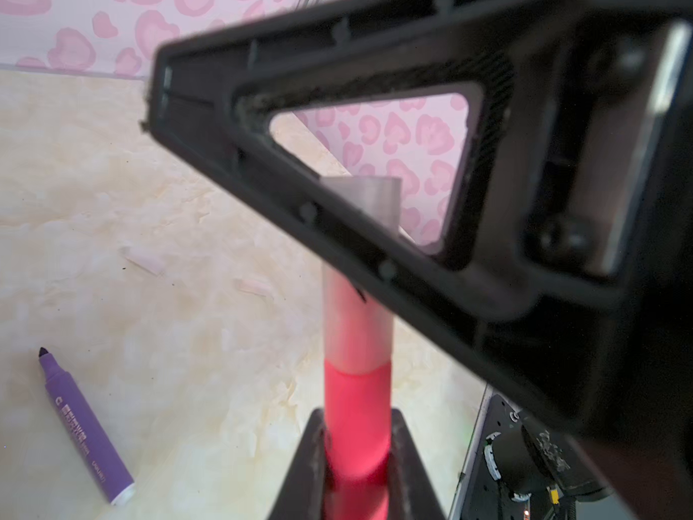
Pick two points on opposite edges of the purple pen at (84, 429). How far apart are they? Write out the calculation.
Real span ~ 12.1 cm
Endpoints: (39, 353), (127, 501)
Span in the image = sqrt((127 - 39)**2 + (501 - 353)**2) = 172 px
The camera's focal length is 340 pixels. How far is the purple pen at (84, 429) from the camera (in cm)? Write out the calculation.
Distance from the camera = focal length * real span / span in the image = 340 * 12.1 / 172 = 23.9 cm
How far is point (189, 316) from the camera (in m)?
0.345
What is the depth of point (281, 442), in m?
0.316
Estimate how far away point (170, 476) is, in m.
0.258
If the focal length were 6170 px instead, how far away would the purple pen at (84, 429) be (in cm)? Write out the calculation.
Distance from the camera = focal length * real span / span in the image = 6170 * 12.1 / 172 = 434.1 cm
